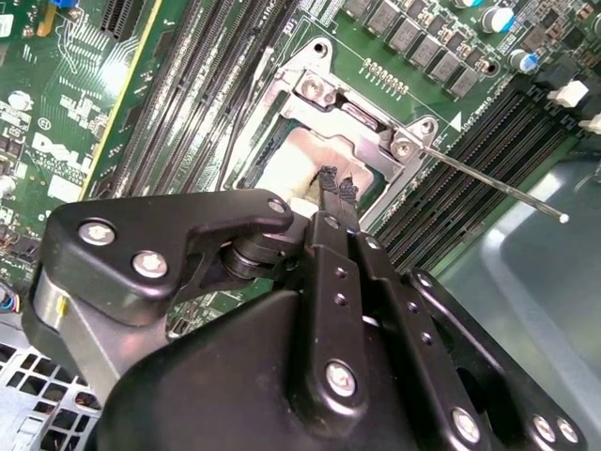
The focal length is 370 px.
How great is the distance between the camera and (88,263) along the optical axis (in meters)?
0.064

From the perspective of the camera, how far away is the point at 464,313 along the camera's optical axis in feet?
0.365

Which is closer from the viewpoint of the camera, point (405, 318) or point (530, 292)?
point (405, 318)

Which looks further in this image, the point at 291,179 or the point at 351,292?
the point at 291,179

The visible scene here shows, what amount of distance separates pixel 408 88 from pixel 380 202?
5.2 centimetres

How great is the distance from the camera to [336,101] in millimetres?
153

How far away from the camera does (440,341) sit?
8.6 centimetres

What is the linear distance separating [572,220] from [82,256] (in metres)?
0.179

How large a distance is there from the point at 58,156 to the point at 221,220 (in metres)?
0.117

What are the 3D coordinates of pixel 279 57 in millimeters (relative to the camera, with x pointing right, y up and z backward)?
(-8, 64, -144)

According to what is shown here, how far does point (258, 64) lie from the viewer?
0.144m

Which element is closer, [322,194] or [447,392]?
[447,392]

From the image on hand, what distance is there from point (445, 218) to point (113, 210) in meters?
0.152

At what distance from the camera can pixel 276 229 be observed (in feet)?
0.357

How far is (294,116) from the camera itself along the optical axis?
149mm

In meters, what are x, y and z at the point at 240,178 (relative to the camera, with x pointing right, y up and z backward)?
(-0.026, 0.020, -0.167)

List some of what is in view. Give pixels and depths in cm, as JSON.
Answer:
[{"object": "cpu", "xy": [300, 155], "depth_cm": 15.8}]

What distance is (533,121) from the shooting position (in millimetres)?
157
